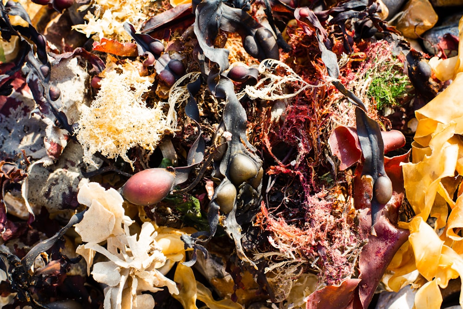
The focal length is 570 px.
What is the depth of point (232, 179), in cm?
31.2
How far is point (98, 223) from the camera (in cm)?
30.6
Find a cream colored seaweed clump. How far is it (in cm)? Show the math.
Location: (121, 115)
Endpoints: (94, 165), (137, 63)
Size in pixels = sqrt((137 - 94)**2 + (165 - 63)**2) = 111 px
Actual size ~ 6.1 cm
Distance = focal length * actual size / size in pixels = 570 * 6.1 / 111 = 31.3 cm
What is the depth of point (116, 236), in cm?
31.4
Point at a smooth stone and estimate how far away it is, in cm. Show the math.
Location: (439, 38)
Endpoints: (422, 40), (457, 39)
Size in pixels = sqrt((457 - 422)**2 + (40 - 39)**2) = 35 px
Actual size ~ 2.3 cm
Distance = focal length * actual size / size in pixels = 570 * 2.3 / 35 = 37.5 cm
